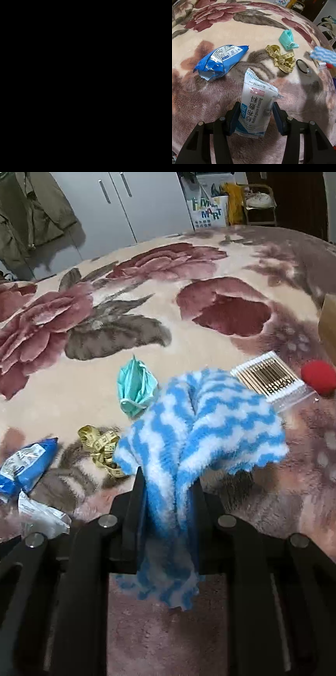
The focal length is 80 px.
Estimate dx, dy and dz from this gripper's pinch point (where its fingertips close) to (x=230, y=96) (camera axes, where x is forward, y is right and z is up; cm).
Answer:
(1.8, -5.2, 1.1)

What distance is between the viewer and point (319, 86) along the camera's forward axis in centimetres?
18.5

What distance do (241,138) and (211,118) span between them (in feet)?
0.232

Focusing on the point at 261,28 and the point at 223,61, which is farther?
the point at 261,28

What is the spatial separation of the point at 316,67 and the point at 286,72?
0.515ft

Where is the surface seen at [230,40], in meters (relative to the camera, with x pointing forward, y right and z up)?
(0.215, -0.075, 0.131)

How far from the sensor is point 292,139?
45mm

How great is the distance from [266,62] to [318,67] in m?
0.209

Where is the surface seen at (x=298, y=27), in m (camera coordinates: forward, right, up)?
(0.313, 0.250, 0.324)

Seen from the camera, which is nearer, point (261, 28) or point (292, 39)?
point (292, 39)

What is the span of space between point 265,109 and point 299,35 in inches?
13.75

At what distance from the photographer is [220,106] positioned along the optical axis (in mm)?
144

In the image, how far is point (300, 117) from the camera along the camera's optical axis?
0.153m

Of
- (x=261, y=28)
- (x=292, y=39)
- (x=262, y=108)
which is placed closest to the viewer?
(x=262, y=108)

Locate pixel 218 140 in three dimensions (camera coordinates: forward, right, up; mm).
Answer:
(46, -30, -48)

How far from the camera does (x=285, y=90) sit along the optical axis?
0.547 feet

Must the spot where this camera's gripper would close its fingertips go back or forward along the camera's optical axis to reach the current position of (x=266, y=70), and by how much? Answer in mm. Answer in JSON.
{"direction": "forward", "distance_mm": 41}

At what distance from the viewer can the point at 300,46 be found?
235 mm

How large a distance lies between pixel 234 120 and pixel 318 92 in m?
0.245

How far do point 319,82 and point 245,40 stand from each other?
0.903 feet

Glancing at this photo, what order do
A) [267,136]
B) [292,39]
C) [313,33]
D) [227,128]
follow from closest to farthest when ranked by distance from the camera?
1. [227,128]
2. [267,136]
3. [292,39]
4. [313,33]

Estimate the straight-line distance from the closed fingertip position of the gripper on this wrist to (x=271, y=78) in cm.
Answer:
6.7

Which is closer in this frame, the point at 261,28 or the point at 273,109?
the point at 273,109

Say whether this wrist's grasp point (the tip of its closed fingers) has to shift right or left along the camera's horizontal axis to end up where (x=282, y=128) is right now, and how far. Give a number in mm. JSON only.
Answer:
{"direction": "right", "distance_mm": 22}

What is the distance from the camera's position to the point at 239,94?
0.149 m

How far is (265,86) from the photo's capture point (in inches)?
3.73

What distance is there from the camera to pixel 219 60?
12.1cm
